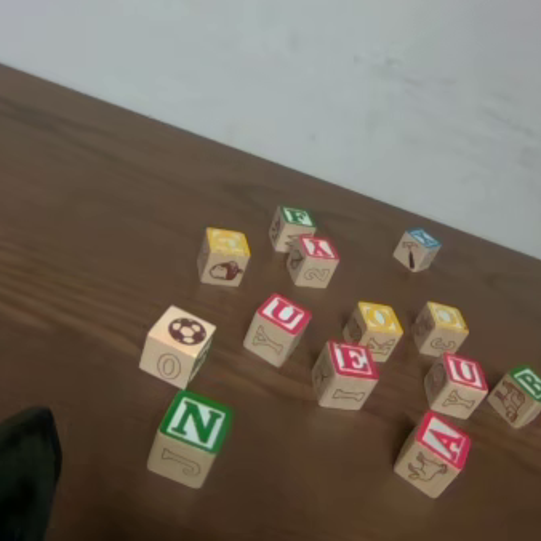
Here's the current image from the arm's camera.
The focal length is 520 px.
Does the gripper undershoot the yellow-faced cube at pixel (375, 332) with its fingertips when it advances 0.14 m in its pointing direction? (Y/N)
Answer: Y.
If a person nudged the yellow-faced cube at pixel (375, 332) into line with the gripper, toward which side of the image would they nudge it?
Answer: Left.
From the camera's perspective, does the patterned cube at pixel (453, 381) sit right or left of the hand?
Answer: Right.
